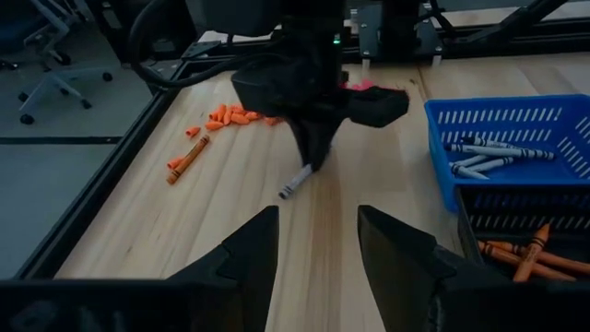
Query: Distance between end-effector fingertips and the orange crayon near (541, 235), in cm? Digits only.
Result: 22.0
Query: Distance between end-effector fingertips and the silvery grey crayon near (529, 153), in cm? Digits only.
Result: 30.3
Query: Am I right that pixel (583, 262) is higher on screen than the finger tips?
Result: no
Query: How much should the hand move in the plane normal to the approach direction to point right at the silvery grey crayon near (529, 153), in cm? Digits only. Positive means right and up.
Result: (22.9, -3.4)
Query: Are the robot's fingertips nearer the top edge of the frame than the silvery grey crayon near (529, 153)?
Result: no
